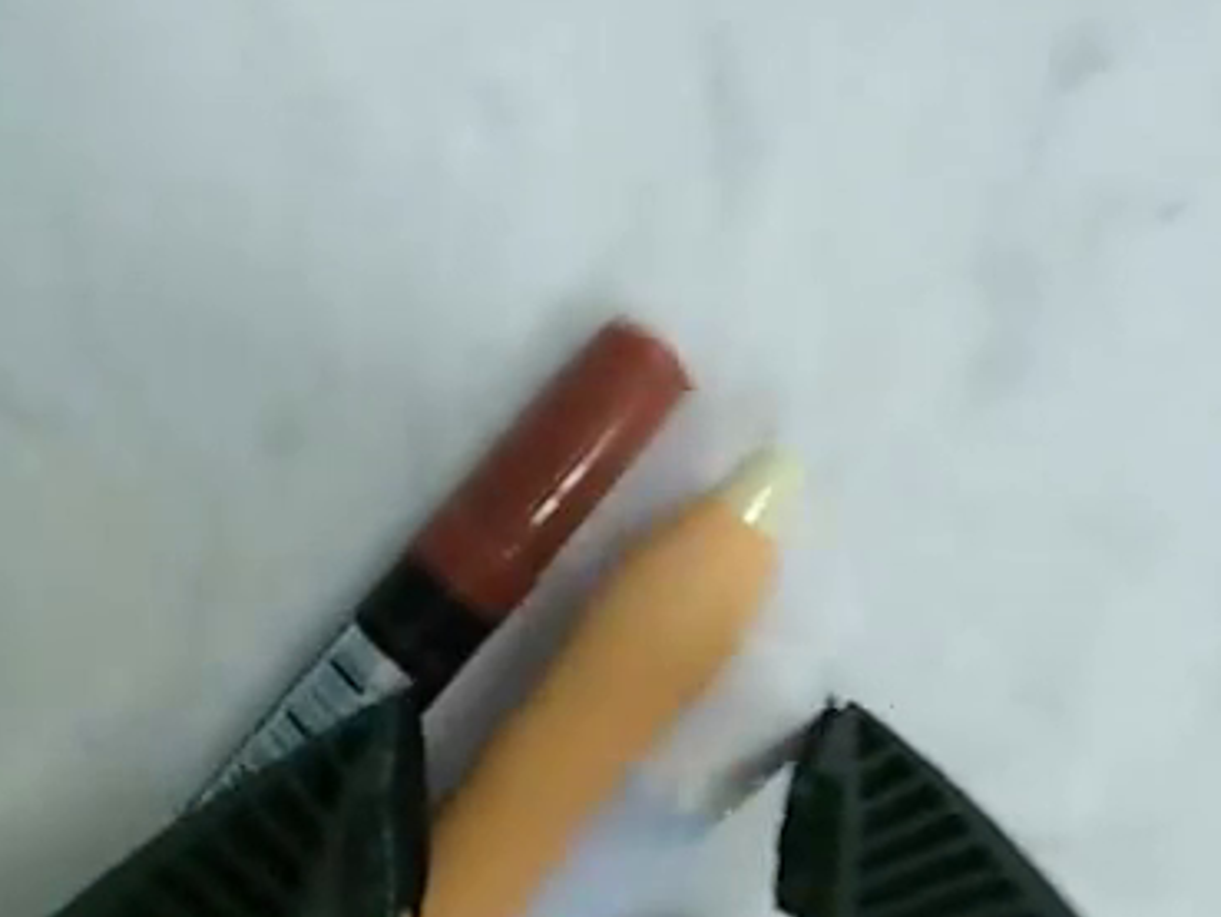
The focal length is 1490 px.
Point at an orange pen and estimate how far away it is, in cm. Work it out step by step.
Pixel: (676, 607)
Edge pixels: (482, 760), (581, 832)
Apparent size = sqrt((581 - 482)**2 + (832 - 760)**2) = 122 px
True size ~ 1.1 cm
Depth = focal length * true size / apparent size = 1490 * 1.1 / 122 = 13.4 cm
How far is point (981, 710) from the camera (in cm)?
13.0
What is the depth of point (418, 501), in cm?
13.2
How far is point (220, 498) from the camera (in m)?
0.134
